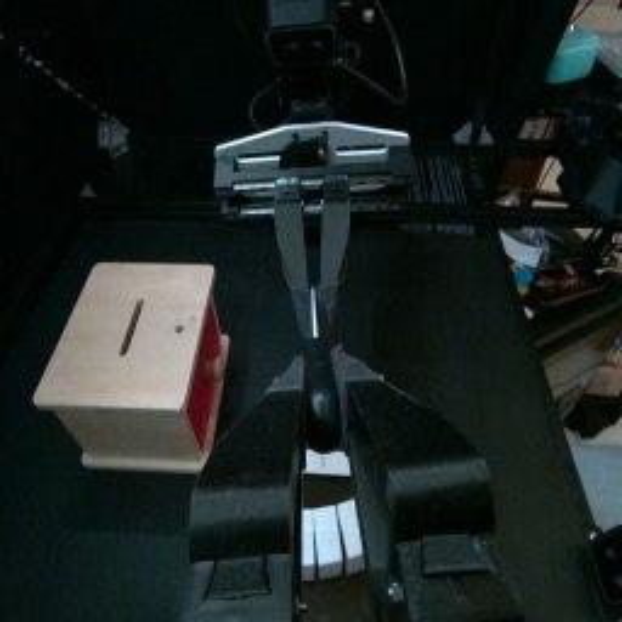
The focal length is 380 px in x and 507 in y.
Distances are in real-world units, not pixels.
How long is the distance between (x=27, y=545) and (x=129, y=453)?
11.8cm

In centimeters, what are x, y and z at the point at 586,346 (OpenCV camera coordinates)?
(67.5, 5.9, 92.5)

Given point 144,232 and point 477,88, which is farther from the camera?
point 477,88

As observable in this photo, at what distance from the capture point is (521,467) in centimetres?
43.5

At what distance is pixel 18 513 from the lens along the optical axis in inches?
16.23

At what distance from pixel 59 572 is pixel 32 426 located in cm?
15.5

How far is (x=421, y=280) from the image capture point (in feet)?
1.95

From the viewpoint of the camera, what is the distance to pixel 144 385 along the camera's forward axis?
0.36m

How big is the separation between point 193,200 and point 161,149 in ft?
0.55

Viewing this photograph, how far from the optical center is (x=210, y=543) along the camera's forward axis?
0.07 meters

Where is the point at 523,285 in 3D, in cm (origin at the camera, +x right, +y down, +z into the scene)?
(48.3, -4.9, 86.2)

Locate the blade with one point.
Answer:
[314, 317]

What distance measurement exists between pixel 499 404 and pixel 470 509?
459mm

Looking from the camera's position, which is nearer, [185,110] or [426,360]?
[426,360]

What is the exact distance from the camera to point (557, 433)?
1.506 ft

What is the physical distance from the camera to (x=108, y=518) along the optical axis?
40.8 cm

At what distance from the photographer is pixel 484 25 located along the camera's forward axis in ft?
2.35

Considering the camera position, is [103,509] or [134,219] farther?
[134,219]
